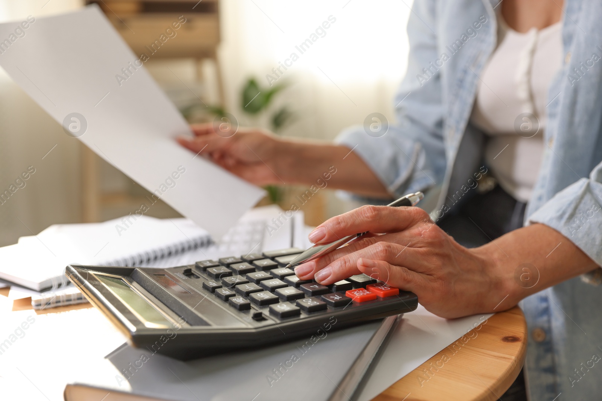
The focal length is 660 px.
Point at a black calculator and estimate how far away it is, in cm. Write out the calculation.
Position in the image: (229, 303)
Endpoints: (87, 298), (417, 303)
Size in the image = √((417 - 87)² + (303 - 298)²) = 330 px
Real size ≈ 17.7 cm
Distance = focal length · real size / size in the image = 660 · 17.7 / 330 = 35.4 cm
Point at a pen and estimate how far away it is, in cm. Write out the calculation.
Position in the image: (344, 240)
Endpoints: (286, 266), (424, 194)
Size in the image = √((424 - 286)² + (266 - 194)²) = 156 px
Real size ≈ 9.4 cm
Distance = focal length · real size / size in the image = 660 · 9.4 / 156 = 39.8 cm
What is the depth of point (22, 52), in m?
0.464
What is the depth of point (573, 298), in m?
0.516
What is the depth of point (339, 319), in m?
0.344
